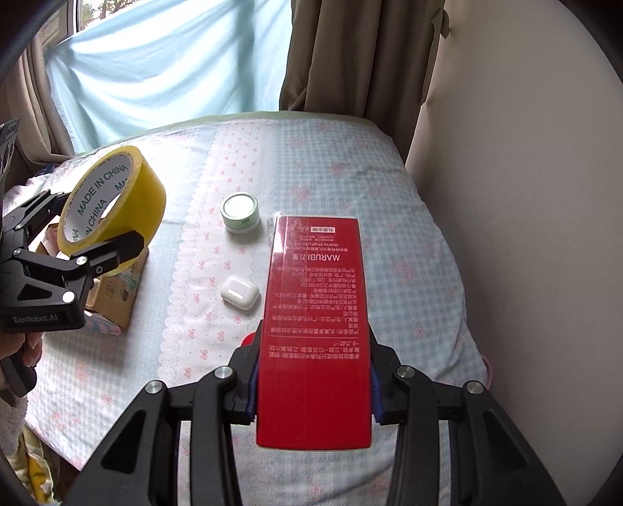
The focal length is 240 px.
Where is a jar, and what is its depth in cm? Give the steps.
Pixel: (240, 213)
Endpoints: (221, 215), (259, 211)
Span in pixels = sqrt((259 - 221)**2 + (215 - 211)**2) = 38 px
Real span ~ 6.6 cm
Distance = focal length * real span / span in pixels = 240 * 6.6 / 38 = 41.7 cm
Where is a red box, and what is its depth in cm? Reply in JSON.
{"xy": [315, 319], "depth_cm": 8.8}
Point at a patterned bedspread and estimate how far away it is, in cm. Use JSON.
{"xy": [408, 234], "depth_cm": 43.5}
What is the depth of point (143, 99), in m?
0.657
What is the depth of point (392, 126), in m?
0.727
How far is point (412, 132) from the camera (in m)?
0.706
